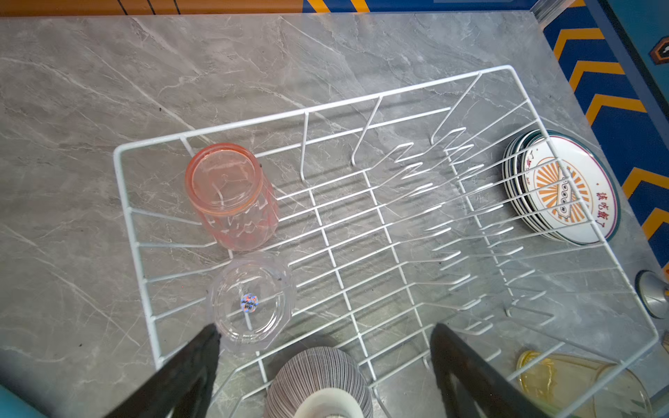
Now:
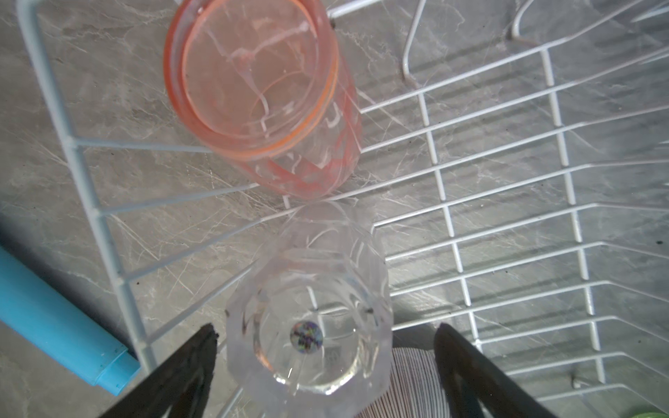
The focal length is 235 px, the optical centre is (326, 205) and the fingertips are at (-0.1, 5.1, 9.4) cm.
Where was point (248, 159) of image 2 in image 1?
[219, 215]
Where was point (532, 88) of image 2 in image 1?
[365, 188]
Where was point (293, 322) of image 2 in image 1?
[241, 295]
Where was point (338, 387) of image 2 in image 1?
[266, 331]
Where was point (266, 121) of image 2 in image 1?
[224, 201]
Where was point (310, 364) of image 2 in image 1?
[251, 319]
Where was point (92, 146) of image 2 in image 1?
[63, 225]
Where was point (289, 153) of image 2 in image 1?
[238, 217]
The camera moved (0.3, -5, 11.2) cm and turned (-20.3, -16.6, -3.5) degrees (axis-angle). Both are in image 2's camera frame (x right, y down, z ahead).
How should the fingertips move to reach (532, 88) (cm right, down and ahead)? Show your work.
Match in image 1: (365, 188)
Lens distortion: small
Corrected for the turn = (365, 188) rotated by (20.3, 16.6, 3.5) degrees = (454, 96)
Parallax in x = 454 - 532 = -78 px
Pixels from centre = 454 - 326 = 128 px
Depth = (focal length · move right - pixels from centre · move ahead) / parallax = (235 · 0.3 - 128 · 11.2) / (-78) = (70.5 - 1433.6) / (-78) = -1363.1 / (-78) = 17.5 cm
Right of the camera ≈ 15.5 cm
Down from the camera ≈ -8.1 cm
From the fingertips = (right, down, depth) - fingertips = (15.5, -8.1, 17.5) - (-0.1, 5.1, 9.4) = (15.6, -13.2, 8.1) cm
If I closed now, would that point be between the fingertips? no
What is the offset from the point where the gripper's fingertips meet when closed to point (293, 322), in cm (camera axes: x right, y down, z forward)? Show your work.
Match in image 1: (241, 295)
Lens distortion: small
Corrected for the turn = (241, 295) rotated by (20.3, 16.6, 3.5) degrees = (314, 202)
Parallax in y = 202 - 322 = -120 px
Pixels from centre = 202 - 205 = -3 px
Depth = (focal length · move down - pixels from centre · move ahead) / parallax = (235 · (-5) - (-3) · 11.2) / (-120) = (-1175 - (-33.6)) / (-120) = -1141.4 / (-120) = 9.5 cm
Right of the camera ≈ -1.3 cm
Down from the camera ≈ 4.5 cm
From the fingertips = (right, down, depth) - fingertips = (-1.3, 4.5, 9.5) - (-0.1, 5.1, 9.4) = (-1.2, -0.6, 0.1) cm
If I closed now, would that point be between the fingertips? yes
